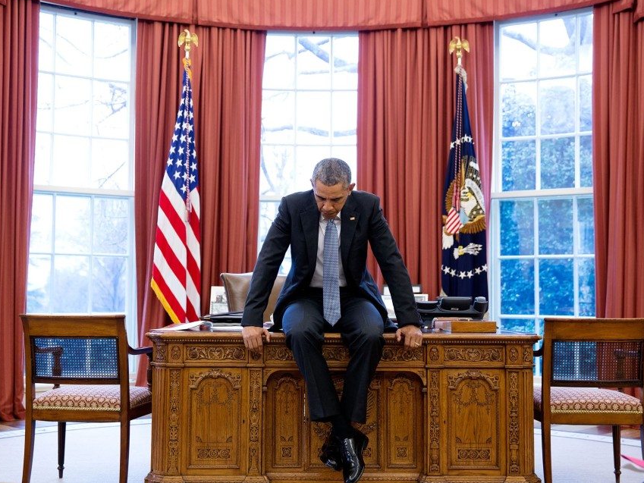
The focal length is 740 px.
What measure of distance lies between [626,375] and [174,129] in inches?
153

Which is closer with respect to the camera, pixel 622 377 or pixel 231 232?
pixel 622 377

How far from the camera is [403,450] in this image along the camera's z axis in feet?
11.0

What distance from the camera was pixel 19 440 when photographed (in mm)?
4652

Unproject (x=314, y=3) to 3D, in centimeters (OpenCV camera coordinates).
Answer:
(-6, -202, 628)

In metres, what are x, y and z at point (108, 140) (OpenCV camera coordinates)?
(-1.80, -0.85, 6.20)

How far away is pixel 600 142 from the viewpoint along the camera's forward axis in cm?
572

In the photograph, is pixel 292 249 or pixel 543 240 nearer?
pixel 292 249

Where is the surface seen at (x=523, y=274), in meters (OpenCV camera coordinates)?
(1.67, 0.27, 6.22)

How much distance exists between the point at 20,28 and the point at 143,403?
351cm

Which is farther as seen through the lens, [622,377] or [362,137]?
[362,137]

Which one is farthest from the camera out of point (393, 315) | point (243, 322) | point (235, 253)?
point (235, 253)

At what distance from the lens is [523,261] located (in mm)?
6231

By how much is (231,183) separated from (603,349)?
345 cm

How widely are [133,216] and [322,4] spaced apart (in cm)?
240

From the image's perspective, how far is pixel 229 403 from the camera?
10.8 ft

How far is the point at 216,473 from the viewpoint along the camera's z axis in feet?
10.7

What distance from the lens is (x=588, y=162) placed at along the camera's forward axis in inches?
238

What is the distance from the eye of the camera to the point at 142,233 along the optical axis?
598 centimetres

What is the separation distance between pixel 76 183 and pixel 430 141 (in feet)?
9.64

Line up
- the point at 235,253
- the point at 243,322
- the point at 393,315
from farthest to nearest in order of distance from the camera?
the point at 235,253 → the point at 393,315 → the point at 243,322

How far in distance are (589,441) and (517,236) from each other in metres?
1.94

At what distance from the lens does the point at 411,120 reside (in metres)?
6.14
